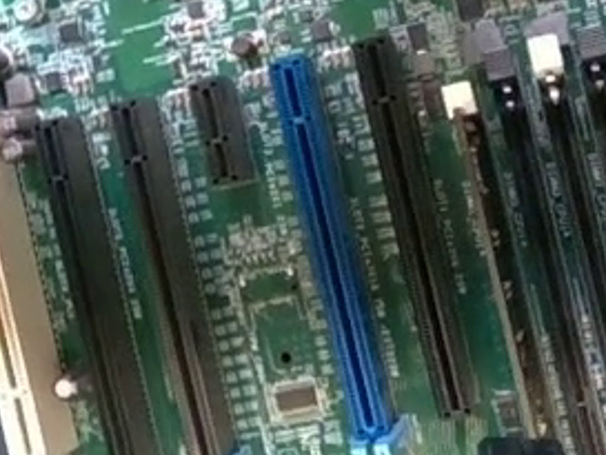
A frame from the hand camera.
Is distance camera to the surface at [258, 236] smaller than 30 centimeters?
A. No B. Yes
B. Yes
